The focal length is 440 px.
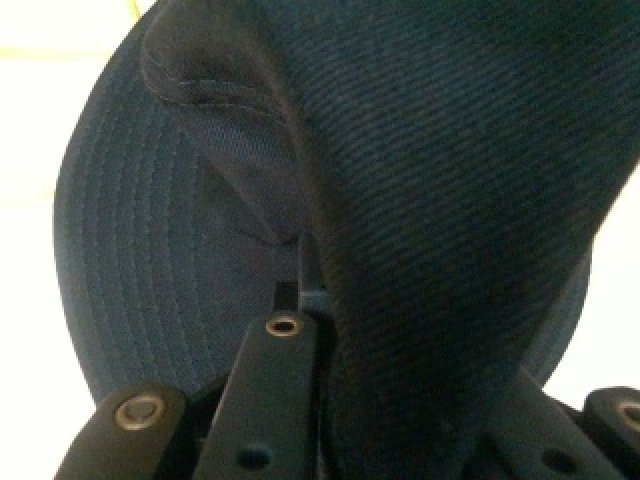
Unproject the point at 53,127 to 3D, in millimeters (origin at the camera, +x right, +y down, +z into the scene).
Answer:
(-140, -59, 220)

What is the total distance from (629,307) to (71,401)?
30.6 centimetres

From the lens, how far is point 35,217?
216 mm

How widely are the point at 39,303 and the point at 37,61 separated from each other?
0.418 feet

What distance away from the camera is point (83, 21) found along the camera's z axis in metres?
0.224

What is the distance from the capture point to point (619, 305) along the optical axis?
252 millimetres

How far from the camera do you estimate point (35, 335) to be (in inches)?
8.38

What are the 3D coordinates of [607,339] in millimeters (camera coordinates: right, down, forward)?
(161, 56, 250)

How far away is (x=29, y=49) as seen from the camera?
8.71 inches

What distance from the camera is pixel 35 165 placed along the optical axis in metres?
0.217

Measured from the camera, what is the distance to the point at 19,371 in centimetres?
21.1

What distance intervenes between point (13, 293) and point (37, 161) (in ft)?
0.226

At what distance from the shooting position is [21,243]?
8.43 inches

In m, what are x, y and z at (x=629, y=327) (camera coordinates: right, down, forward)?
(0.174, 0.049, 0.252)

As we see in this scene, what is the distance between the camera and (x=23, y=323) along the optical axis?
212mm
